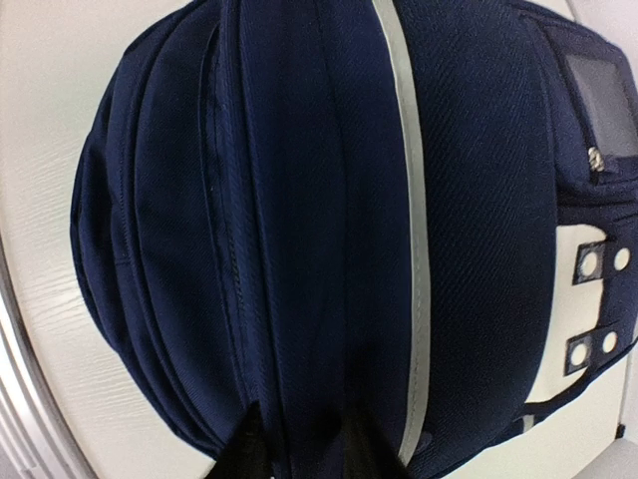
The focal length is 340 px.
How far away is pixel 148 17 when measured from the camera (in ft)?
0.750

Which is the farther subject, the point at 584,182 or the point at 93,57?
the point at 93,57

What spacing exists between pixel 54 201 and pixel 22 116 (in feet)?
0.294

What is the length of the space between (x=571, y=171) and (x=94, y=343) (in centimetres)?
35.2

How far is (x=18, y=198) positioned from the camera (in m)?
0.217

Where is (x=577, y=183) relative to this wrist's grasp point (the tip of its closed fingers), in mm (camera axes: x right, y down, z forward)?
(142, -82, 52)

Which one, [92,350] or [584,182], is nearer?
[584,182]

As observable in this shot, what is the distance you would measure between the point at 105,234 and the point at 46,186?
5.95 inches

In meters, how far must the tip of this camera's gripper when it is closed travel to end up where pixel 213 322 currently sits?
0.057

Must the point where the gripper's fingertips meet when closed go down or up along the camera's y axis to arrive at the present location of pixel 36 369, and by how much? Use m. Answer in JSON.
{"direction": "down", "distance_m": 0.063}

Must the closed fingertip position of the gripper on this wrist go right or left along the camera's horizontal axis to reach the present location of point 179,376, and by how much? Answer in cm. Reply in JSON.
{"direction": "left", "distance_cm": 5.9}

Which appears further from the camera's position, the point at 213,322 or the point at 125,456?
the point at 125,456

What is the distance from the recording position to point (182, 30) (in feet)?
0.392

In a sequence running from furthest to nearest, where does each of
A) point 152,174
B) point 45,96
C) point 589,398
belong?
point 589,398 > point 45,96 > point 152,174

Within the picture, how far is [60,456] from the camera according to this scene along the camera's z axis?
220mm

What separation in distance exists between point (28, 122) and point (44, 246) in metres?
0.111

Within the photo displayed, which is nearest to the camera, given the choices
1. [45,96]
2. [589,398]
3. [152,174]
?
[152,174]

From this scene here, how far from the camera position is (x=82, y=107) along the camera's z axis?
0.736 ft

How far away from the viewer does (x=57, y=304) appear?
0.749ft

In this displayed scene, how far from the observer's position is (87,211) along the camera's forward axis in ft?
0.462

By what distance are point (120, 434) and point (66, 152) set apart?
0.811 ft

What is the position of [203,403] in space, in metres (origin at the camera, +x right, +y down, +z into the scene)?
(-0.046, 0.070, 0.131)

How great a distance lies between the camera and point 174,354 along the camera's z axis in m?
0.130

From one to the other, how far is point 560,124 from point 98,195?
24.3 cm

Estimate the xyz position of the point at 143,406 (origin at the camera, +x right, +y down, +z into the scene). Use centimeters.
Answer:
(-14.3, 14.0, 24.4)

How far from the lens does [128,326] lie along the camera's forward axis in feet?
0.470

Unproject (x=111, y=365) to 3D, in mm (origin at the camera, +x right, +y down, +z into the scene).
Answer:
(-166, 103, 238)
